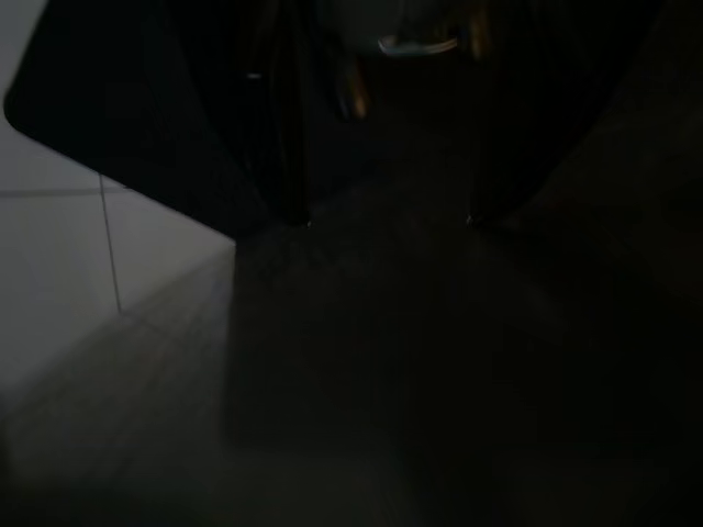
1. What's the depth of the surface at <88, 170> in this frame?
60.9 centimetres
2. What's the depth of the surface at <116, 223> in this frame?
63.1 centimetres
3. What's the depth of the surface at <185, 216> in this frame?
65.4 centimetres
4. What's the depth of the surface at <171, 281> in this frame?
66.4 centimetres
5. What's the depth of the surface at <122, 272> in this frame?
64.3 centimetres
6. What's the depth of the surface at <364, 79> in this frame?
63.0 centimetres
